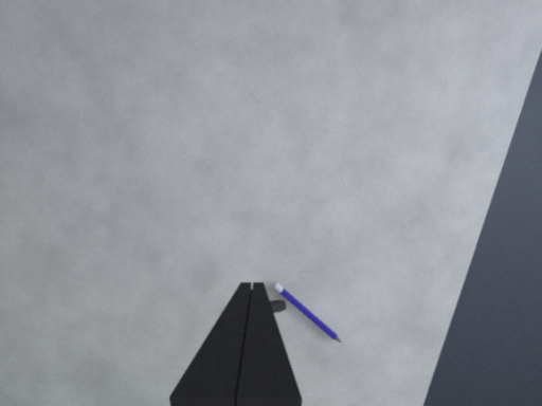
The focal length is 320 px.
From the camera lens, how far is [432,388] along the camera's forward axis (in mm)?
1187

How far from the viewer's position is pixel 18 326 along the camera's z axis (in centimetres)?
36.8

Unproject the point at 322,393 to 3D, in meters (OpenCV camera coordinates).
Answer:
(0.064, 0.237, 0.396)

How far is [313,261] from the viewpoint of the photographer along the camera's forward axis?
35.7 cm

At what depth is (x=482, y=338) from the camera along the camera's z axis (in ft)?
3.751

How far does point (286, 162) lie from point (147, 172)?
0.474 feet

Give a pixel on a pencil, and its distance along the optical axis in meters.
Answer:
(305, 311), 0.362 meters

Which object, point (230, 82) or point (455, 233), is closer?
point (230, 82)

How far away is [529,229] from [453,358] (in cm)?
52.6

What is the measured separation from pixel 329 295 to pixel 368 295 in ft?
0.148

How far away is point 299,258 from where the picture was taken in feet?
1.166

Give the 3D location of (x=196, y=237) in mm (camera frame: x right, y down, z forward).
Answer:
(-81, 37, 348)

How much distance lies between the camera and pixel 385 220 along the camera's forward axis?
347mm

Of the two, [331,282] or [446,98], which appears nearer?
[446,98]

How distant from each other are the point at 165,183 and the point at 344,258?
0.691 ft

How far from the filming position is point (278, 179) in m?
0.335

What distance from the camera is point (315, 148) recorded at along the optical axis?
329 millimetres

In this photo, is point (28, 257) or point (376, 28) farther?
point (28, 257)
